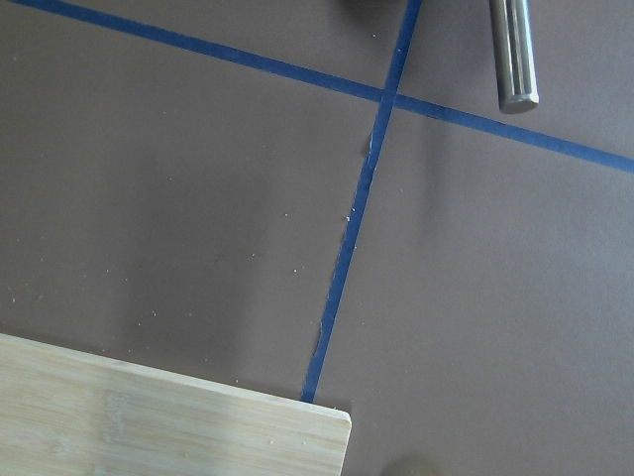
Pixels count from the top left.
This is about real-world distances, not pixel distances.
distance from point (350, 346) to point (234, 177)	0.16m
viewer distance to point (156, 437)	0.34m
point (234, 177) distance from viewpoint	0.34m
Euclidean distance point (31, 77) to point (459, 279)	0.35m
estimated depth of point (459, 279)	0.35m
